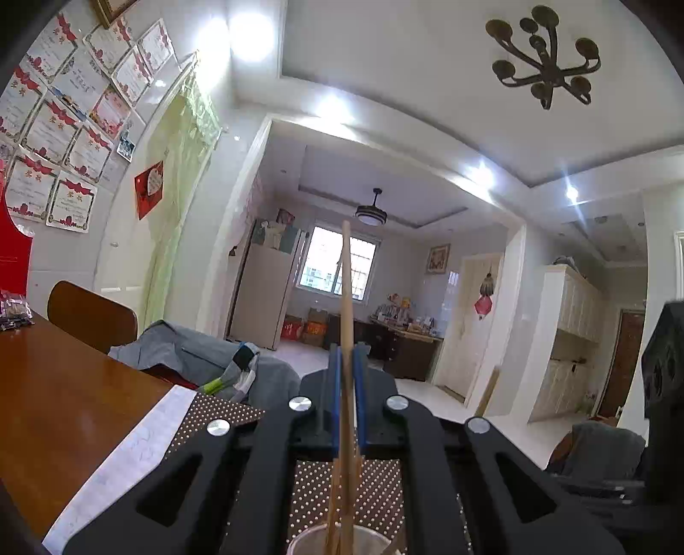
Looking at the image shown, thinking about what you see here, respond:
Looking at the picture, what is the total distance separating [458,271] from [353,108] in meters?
2.74

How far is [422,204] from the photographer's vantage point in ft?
11.34

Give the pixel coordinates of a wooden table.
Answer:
[64,384]

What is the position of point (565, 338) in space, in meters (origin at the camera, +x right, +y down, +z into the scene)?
(2.776, 0.659, 2.381)

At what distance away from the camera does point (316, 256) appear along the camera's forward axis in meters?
4.50

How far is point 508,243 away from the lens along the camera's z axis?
107.29 inches

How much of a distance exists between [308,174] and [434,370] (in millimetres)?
3295

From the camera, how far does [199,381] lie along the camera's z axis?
1.790ft

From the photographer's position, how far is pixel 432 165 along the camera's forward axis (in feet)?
7.46

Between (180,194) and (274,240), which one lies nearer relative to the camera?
(180,194)

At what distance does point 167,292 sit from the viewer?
1.78 metres

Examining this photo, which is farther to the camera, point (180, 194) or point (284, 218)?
point (284, 218)

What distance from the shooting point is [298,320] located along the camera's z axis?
4.40m

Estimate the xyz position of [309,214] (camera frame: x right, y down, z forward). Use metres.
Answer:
(-0.603, -1.236, 4.397)

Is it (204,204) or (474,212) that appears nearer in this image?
(204,204)

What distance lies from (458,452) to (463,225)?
12.993ft

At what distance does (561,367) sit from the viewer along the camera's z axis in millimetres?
2393

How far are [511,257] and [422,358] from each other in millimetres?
1871
